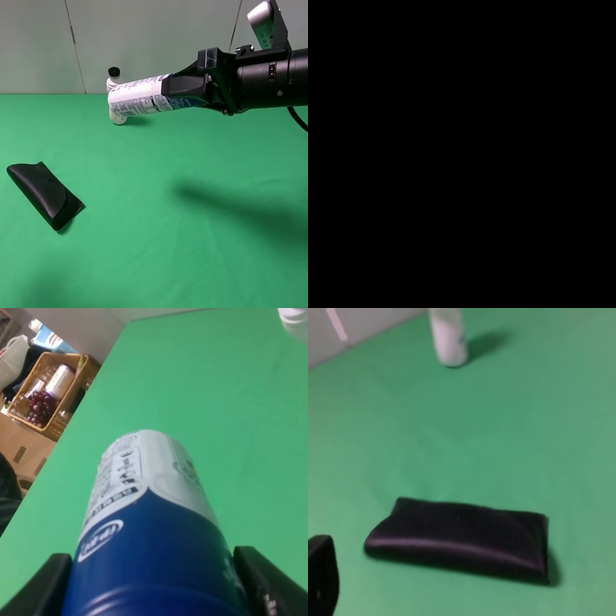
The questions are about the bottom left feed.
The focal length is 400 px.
Checking the point at 94,441 against the can seen at 152,523, the farther from the camera turns out to be the point at 94,441.
As far as I can tell, the point at 265,438 is 0.43 m from the camera.
The estimated depth of the point at 188,553 from the camera is 0.09 m.
The distance from the point at 150,555 to the point at 94,441 is 0.59 m.
From the lens, the point at 43,486 is about 0.71 m away.
Taking depth into account, the point at 258,525 and the point at 188,553 are 0.30 m apart.
